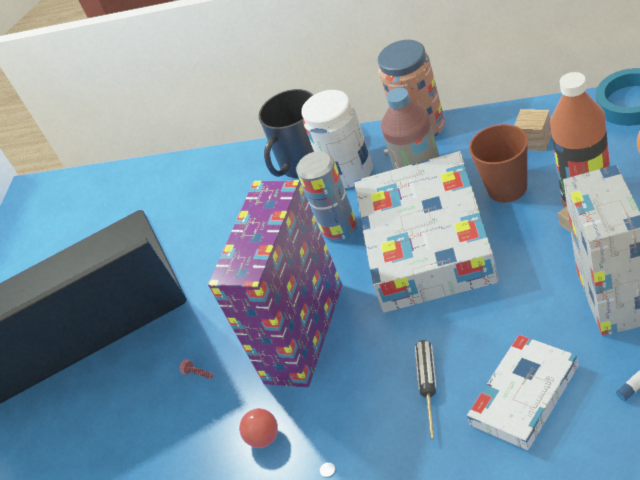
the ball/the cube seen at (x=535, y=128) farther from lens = The cube.
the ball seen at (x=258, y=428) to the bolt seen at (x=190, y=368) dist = 0.18 metres.
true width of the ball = 0.05 metres.
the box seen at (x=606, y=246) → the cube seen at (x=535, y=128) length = 0.37 metres.
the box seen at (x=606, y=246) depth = 1.05 metres.
